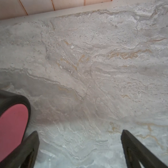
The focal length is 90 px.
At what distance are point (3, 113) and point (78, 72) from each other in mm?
111

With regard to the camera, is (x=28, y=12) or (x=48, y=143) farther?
(x=28, y=12)

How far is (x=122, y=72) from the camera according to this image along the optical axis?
0.163 metres

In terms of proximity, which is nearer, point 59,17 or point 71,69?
point 71,69

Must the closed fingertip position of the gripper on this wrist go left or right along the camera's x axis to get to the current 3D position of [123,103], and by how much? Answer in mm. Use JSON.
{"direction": "right", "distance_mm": 65}

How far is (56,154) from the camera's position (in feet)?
0.447

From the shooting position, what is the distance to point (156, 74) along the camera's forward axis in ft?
0.530

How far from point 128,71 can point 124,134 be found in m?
0.105

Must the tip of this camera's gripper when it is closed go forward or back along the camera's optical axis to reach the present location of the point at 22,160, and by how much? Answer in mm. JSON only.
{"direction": "back", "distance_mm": 24}

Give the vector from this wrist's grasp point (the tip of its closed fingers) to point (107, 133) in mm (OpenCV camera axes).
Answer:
(37, 19, 46)

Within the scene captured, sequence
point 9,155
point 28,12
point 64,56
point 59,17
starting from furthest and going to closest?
point 28,12
point 59,17
point 64,56
point 9,155

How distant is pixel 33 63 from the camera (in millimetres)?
169

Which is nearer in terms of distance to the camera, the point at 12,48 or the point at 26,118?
the point at 26,118

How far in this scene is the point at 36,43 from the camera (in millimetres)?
179

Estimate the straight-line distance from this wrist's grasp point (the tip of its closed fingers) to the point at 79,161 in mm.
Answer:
65

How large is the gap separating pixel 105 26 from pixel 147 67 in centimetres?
10.5

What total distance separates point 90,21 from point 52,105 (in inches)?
6.62

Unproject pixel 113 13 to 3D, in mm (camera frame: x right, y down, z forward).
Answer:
(60, -134, 192)

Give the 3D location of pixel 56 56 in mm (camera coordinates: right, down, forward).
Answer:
(-51, -47, 171)

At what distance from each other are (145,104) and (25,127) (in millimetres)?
184

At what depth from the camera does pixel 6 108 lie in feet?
0.306

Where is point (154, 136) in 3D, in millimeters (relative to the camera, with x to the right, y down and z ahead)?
(103, 71, 140)

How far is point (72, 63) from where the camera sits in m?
0.168

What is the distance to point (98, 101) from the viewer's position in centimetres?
15.2

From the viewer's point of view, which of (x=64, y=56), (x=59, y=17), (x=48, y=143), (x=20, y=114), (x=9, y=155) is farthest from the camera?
(x=59, y=17)

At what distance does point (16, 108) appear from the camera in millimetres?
107

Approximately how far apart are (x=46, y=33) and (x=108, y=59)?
131 millimetres
